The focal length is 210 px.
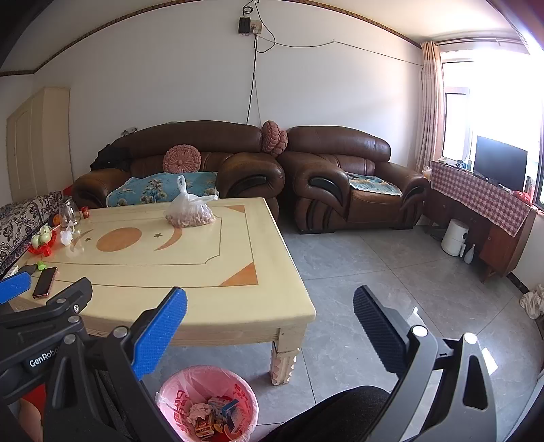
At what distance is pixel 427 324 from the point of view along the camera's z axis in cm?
82.3

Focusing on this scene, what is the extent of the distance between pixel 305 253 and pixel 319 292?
40.7 cm

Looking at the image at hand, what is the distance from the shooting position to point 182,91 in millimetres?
1743

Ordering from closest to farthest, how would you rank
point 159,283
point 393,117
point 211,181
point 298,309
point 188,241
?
point 298,309
point 159,283
point 188,241
point 211,181
point 393,117

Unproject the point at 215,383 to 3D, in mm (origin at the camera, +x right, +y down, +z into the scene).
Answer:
(-157, 451, 476)

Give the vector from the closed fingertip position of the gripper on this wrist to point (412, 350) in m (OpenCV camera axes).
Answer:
(0.058, 0.013, -0.069)

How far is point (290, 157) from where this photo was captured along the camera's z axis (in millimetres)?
1776

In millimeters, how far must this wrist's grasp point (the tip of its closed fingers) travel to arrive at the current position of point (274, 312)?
334

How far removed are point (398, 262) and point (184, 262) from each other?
149.1 cm

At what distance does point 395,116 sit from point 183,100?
2.675 m

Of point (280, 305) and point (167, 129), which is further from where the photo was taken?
point (167, 129)

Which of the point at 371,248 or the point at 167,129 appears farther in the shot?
the point at 167,129

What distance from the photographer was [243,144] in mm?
1878

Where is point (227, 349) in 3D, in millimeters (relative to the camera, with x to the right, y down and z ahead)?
(-178, 514, 780)

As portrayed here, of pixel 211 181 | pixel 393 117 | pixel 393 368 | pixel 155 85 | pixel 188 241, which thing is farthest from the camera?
pixel 393 117

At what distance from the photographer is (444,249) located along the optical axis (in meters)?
1.499

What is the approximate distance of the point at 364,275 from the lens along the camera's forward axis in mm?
1250

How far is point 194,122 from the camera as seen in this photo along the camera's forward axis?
181.2 centimetres

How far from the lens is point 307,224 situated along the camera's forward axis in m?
1.682

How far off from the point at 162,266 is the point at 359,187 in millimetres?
1540

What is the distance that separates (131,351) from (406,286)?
57.86 inches

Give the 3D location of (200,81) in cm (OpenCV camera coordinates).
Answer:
(-73.8, -157.4, 173.7)

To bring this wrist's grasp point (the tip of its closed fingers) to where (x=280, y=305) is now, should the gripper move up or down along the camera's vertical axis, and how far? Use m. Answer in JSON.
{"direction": "down", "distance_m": 0.136}

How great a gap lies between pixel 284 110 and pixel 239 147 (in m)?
0.695

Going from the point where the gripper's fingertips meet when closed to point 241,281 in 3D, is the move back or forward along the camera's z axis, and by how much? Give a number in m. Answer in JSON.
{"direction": "forward", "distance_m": 0.390}

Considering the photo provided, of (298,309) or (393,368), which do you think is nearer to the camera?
(393,368)

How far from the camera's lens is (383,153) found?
2094mm
